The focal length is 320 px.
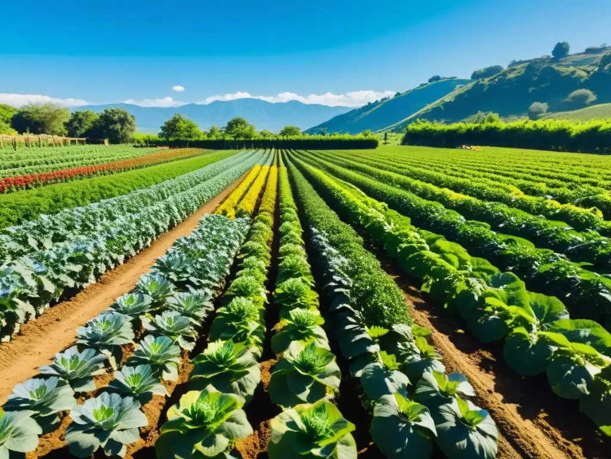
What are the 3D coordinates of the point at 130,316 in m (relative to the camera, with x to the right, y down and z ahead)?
(-2.68, 1.33, 4.95)

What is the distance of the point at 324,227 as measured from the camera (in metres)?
10.1

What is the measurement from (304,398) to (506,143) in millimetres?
78644

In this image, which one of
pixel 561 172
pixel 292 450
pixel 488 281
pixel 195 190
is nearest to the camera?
pixel 292 450

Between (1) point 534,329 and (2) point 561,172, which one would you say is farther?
(2) point 561,172

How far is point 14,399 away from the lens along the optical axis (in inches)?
130

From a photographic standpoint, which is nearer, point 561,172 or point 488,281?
point 488,281

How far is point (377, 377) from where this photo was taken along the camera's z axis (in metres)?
3.90

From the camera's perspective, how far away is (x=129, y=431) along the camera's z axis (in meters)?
3.16

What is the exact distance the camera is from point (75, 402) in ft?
11.1

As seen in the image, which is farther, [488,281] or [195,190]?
[195,190]

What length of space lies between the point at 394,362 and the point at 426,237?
604cm

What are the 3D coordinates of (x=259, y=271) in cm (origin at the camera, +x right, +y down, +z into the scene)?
(-97, 88, 680)

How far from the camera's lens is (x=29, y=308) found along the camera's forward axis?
5.85 meters

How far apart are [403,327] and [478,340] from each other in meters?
2.13

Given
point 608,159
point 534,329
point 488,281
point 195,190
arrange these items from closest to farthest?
1. point 534,329
2. point 488,281
3. point 195,190
4. point 608,159

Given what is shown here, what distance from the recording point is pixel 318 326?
4.85 meters

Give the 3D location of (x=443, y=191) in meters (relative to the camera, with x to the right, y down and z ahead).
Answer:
(7.60, -2.08, 17.69)

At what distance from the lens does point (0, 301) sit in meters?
5.08

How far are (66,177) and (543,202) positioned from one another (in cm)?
2912

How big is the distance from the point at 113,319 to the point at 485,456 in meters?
4.83

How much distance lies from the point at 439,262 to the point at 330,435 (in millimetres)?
5092

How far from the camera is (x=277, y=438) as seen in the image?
301 cm
